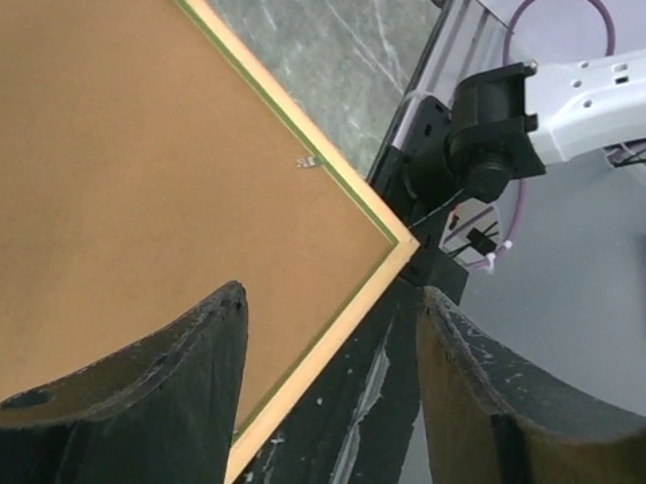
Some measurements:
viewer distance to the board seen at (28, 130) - 387 mm.
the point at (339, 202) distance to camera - 486 mm.
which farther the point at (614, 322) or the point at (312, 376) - The point at (614, 322).
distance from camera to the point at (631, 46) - 661 mm.
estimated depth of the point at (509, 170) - 434 mm.
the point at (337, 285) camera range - 458 mm.
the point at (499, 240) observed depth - 580 mm.
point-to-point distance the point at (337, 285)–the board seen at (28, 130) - 240 mm.
